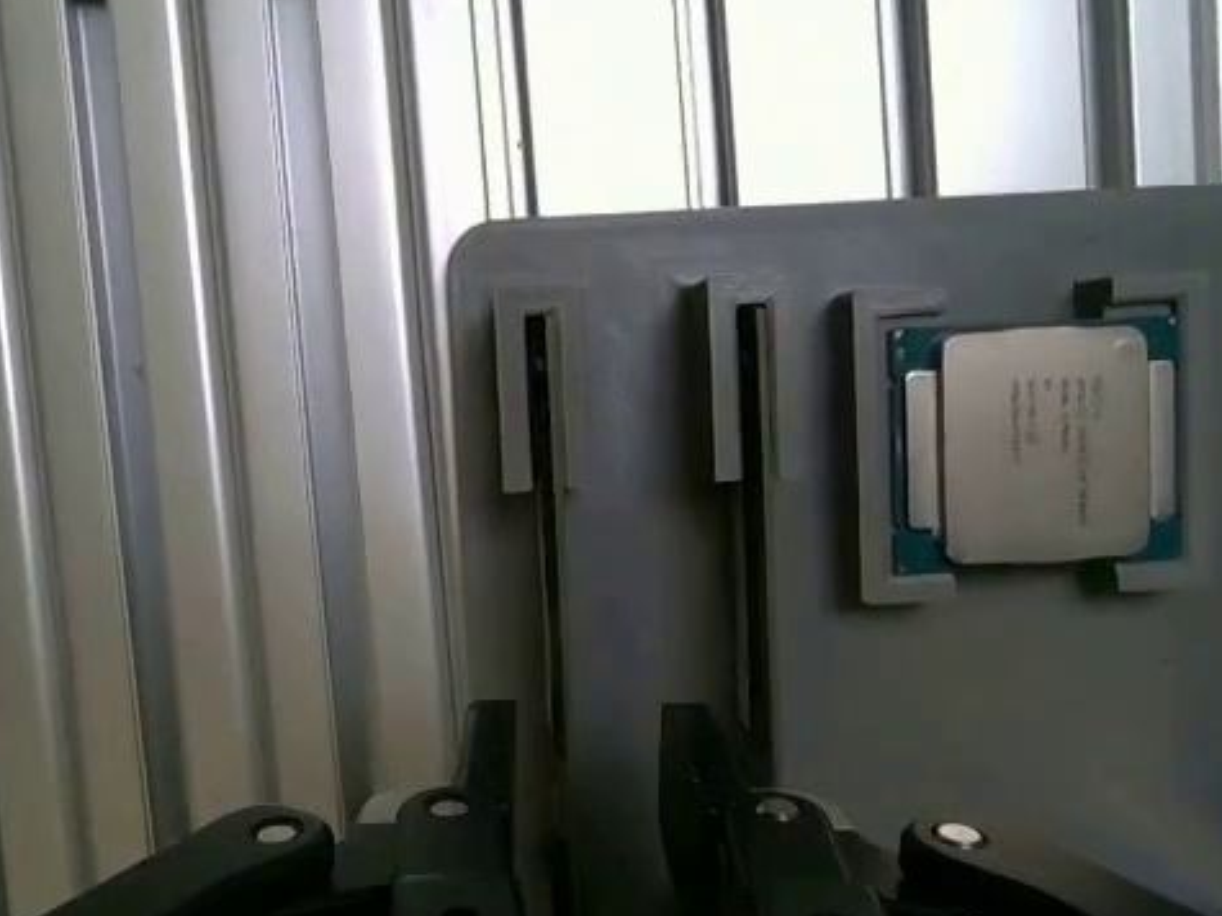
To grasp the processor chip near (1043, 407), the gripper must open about 0.038m.
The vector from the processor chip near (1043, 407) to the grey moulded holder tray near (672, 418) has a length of 0.066m.
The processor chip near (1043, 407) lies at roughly 0.180m from the camera.
